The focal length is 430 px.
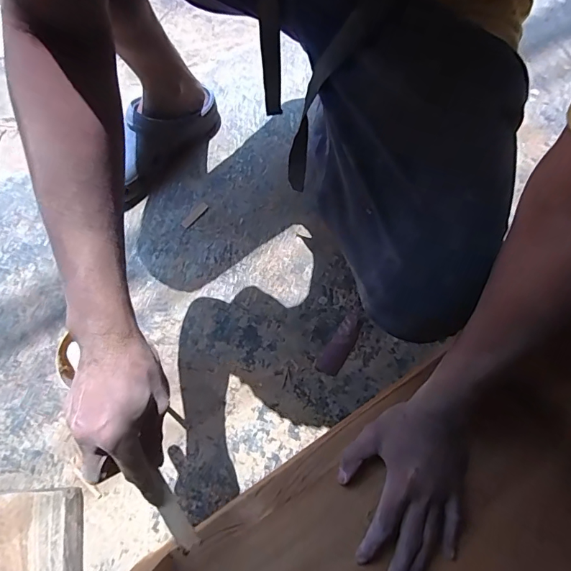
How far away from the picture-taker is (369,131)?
419 millimetres

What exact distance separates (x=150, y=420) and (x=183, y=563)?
0.180m

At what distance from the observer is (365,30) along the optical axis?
0.413 meters

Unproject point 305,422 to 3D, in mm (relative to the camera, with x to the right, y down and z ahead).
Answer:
(28, 196, 620)

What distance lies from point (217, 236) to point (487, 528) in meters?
0.522

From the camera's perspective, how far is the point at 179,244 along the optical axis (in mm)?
693

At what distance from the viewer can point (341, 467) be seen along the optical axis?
18.38 inches

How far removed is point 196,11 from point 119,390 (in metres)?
0.922

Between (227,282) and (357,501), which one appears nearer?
(357,501)

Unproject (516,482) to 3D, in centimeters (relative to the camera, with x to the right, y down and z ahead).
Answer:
(24.7, 21.2, 47.7)

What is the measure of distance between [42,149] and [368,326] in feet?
1.617

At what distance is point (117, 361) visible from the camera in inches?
13.80

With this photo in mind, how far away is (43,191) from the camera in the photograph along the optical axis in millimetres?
330

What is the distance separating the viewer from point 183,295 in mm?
667

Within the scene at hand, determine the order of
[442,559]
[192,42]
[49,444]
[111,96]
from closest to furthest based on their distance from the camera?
[111,96]
[442,559]
[49,444]
[192,42]

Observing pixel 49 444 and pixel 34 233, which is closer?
pixel 49 444

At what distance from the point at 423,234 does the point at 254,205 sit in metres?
0.393

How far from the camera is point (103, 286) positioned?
346 millimetres

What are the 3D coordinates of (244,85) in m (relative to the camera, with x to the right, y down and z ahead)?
(-0.079, -0.370, 0.796)

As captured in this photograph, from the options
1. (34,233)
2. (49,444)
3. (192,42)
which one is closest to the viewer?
(49,444)

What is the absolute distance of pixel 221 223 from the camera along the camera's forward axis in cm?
70.7

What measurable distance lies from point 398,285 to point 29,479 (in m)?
0.569

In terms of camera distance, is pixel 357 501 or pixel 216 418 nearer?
pixel 357 501
